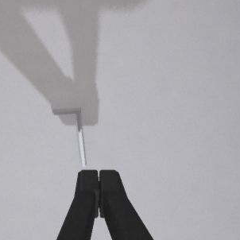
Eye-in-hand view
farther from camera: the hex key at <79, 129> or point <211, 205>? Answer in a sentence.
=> I'd go with point <211, 205>.
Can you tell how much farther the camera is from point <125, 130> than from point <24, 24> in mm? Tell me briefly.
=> 46 mm more distance.
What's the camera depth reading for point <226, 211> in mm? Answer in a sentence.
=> It's about 225 mm away.
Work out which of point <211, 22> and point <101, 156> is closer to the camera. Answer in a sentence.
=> The closer one is point <211, 22>.
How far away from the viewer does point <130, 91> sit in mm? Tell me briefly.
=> Depth: 154 mm.
